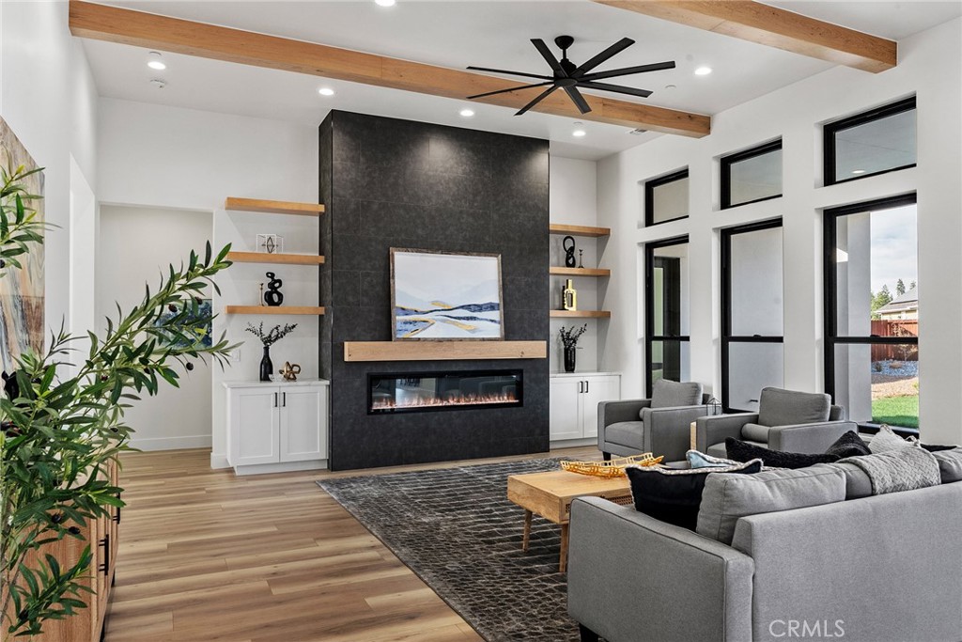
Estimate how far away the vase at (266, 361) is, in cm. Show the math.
Edges: (266, 345), (266, 382)
Actual size: about 31.3 cm
Apparent size = 382 - 345 = 37 px
Focal length: about 640 px
Depth = focal length * actual size / apparent size = 640 * 31.3 / 37 = 541.4 cm
